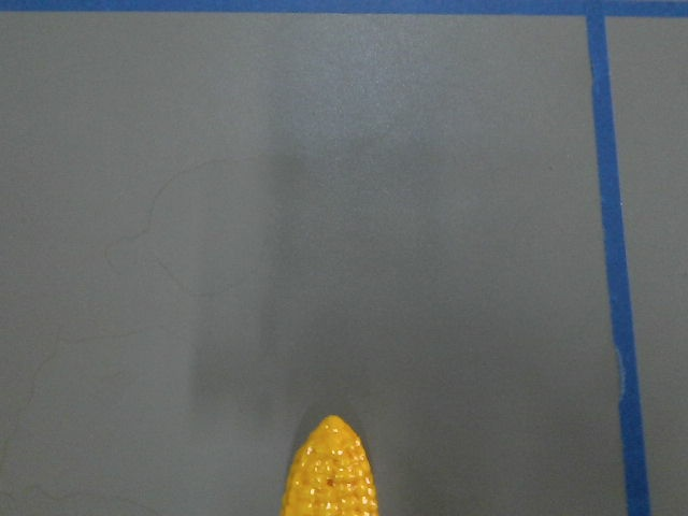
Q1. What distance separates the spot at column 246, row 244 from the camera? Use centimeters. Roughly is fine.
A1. 25 centimeters

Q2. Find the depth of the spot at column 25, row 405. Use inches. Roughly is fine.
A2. 9 inches

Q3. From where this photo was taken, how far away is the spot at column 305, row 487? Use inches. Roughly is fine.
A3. 8 inches

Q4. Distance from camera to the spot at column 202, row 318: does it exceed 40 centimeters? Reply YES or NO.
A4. NO

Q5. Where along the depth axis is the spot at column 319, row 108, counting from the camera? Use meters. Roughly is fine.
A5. 0.26 meters

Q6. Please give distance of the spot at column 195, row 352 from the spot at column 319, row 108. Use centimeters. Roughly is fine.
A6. 14 centimeters

